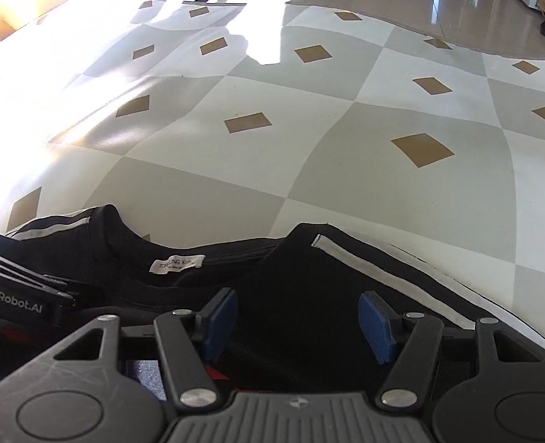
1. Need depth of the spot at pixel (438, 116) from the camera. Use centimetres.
32.2 centimetres.
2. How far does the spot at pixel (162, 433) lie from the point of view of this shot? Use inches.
1.9 inches.
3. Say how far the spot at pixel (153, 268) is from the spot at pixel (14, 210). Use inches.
8.4 inches.
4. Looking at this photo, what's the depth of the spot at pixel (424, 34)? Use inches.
20.4 inches.
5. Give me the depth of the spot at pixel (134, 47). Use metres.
0.564 metres.
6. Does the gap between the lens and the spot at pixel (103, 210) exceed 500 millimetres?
No.
